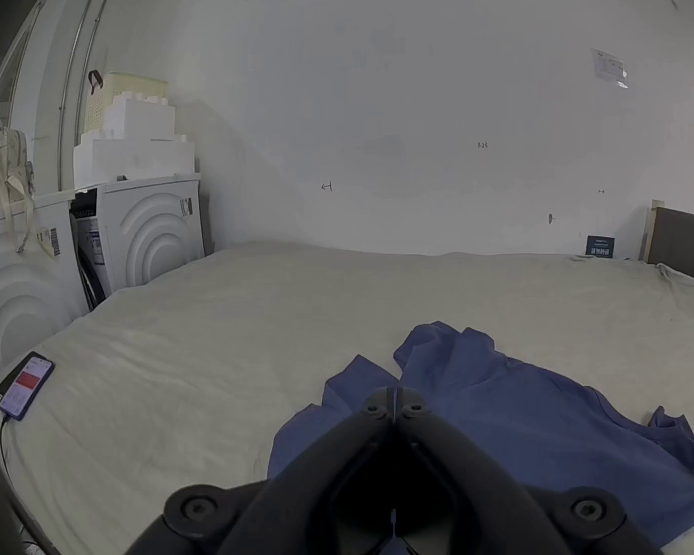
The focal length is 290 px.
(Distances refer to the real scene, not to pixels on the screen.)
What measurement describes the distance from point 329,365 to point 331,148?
0.95 m

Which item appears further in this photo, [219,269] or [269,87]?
[269,87]

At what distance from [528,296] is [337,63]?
3.753ft

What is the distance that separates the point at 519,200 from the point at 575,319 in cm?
68.5

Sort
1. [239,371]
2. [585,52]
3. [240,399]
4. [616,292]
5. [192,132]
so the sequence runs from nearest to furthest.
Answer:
[240,399]
[239,371]
[616,292]
[585,52]
[192,132]

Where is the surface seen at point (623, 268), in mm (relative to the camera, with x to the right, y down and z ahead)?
(1093, -21, 773)

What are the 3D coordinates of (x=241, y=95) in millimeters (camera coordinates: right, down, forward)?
(-524, -831, 1113)

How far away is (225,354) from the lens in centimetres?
46.9

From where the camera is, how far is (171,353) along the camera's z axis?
46.1cm

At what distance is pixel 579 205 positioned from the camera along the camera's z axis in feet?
3.08

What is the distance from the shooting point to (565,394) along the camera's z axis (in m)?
0.31

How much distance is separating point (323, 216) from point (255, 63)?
812 mm

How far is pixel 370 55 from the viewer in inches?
37.18

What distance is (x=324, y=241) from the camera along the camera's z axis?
1.25 m

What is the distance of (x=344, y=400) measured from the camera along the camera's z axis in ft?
1.21

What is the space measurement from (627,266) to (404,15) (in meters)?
1.44

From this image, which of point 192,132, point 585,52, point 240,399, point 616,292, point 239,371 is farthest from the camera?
point 192,132

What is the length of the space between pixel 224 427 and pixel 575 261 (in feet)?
4.08

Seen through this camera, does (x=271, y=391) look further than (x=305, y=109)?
No

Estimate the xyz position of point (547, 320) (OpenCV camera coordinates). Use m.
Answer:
(0.439, 0.102, 0.523)

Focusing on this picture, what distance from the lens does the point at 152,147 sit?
2.958ft

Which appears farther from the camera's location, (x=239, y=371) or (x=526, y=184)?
(x=526, y=184)

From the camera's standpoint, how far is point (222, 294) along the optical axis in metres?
0.71
